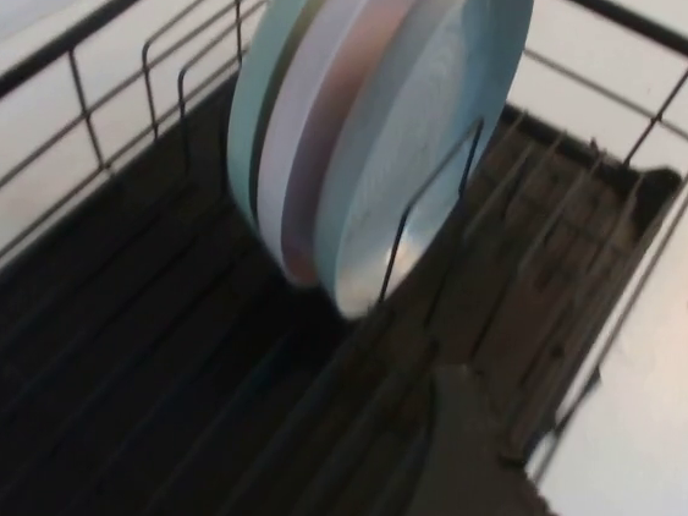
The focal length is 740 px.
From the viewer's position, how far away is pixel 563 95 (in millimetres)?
521

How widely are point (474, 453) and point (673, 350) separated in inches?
14.37

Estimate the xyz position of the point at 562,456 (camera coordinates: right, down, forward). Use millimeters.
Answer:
(111, 101, 380)

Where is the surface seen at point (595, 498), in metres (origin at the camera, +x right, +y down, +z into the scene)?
(0.123, 0.118, 0.367)

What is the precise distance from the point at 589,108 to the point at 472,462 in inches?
18.59

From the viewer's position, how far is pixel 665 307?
426 mm

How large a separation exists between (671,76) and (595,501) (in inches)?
12.16

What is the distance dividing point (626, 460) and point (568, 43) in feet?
1.022

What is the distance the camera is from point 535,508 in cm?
7.4

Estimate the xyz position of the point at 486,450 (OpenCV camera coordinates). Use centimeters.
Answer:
(1.6, 2.2, 8.6)

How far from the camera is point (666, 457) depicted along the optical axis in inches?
14.78

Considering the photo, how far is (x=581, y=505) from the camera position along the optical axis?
1.200 ft

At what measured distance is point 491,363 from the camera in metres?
0.396

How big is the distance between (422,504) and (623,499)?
0.333m

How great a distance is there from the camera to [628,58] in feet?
1.758

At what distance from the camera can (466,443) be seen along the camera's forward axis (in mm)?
88

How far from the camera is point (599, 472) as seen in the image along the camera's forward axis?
37.5 cm

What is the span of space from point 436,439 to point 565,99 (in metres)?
0.470
